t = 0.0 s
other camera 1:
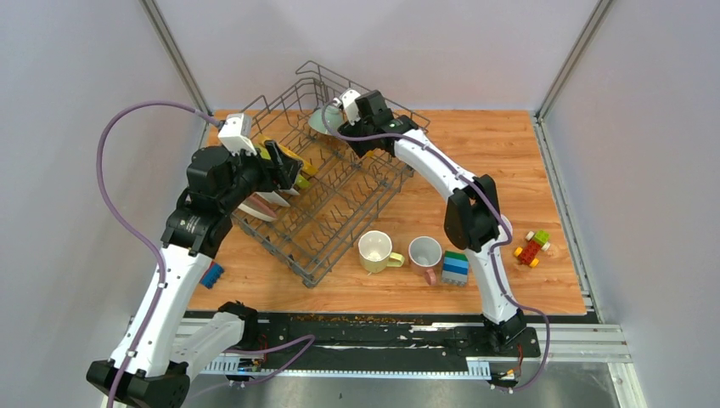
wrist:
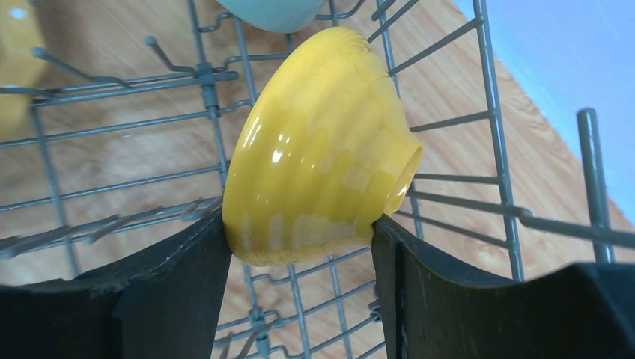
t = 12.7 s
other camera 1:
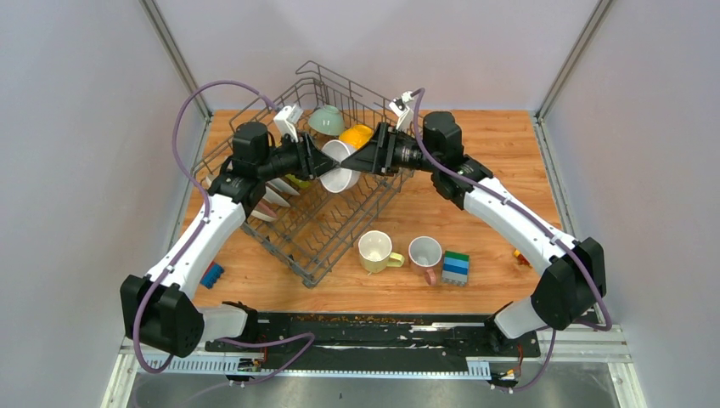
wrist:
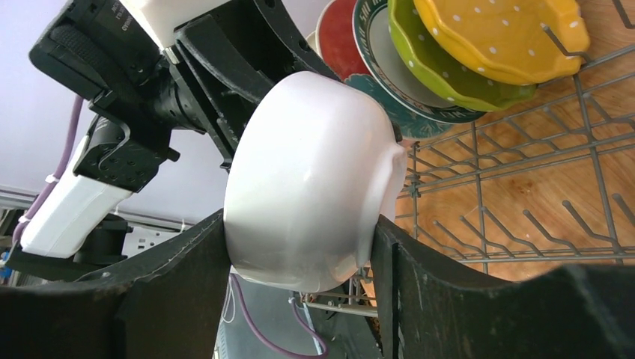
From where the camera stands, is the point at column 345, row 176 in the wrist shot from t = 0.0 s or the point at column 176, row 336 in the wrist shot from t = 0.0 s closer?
the point at column 176, row 336 in the wrist shot from t = 0.0 s
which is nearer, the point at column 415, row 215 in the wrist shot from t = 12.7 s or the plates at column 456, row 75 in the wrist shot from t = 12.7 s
the plates at column 456, row 75 in the wrist shot from t = 12.7 s
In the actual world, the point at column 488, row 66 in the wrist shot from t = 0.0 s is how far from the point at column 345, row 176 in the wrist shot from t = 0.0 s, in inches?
3.1 inches
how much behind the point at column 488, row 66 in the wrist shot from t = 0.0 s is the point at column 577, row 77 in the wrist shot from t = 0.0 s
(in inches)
6.5 inches
